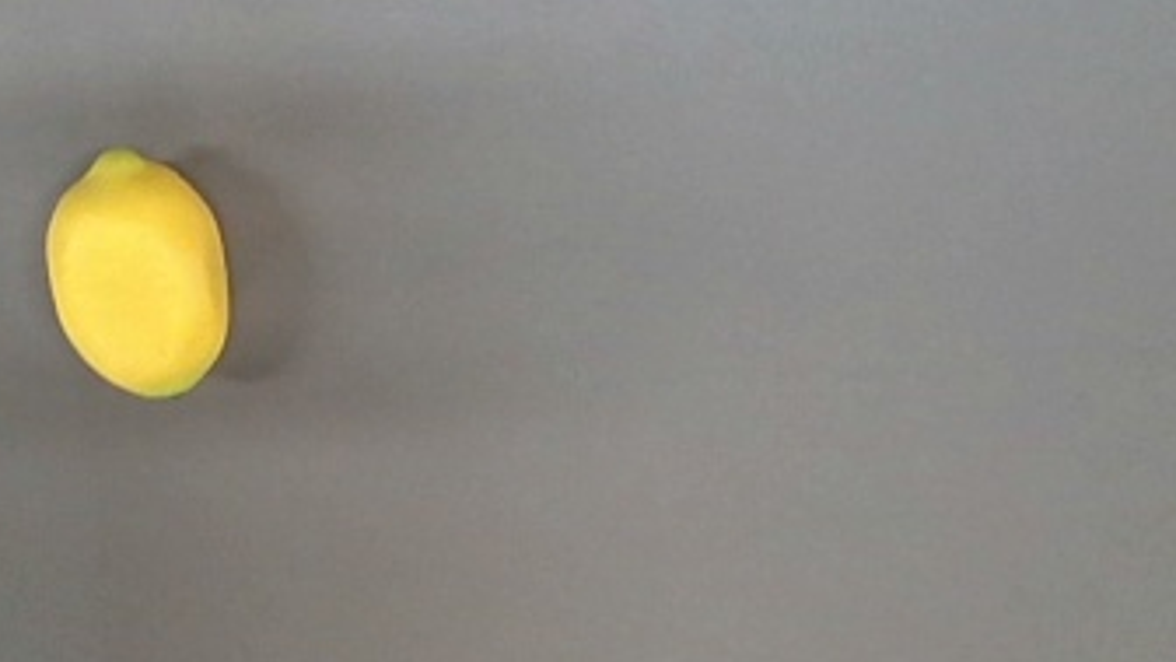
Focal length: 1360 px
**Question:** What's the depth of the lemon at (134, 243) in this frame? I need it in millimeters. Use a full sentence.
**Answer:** Seen from the camera, the lemon at (134, 243) lies at a depth of 469 mm.

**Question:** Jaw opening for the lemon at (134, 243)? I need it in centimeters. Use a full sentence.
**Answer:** In reality, the lemon at (134, 243) is 6.2 cm wide.

